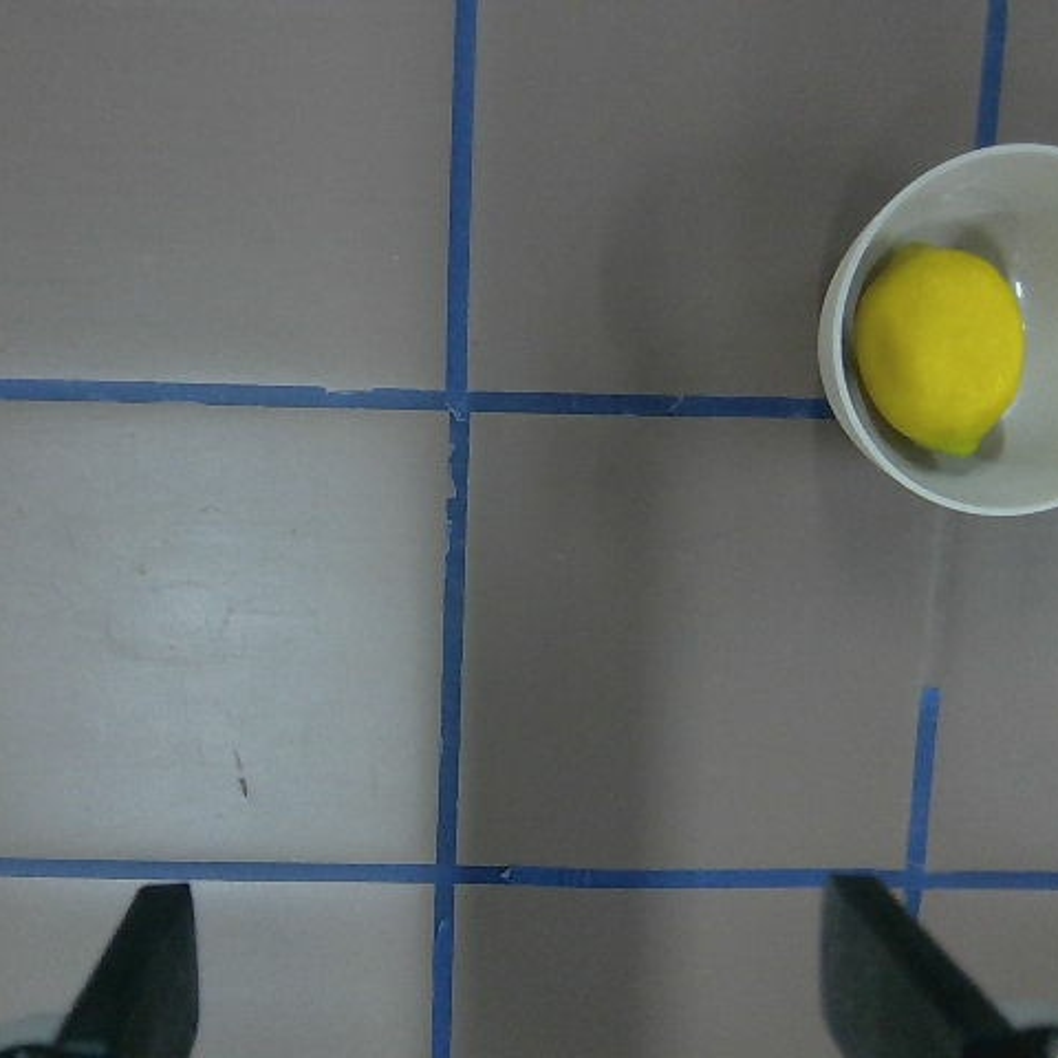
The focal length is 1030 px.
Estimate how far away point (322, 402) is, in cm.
48.5
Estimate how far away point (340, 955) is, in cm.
53.5
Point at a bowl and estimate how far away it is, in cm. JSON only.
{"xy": [1037, 208], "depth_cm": 46.1}
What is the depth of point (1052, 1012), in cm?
54.5
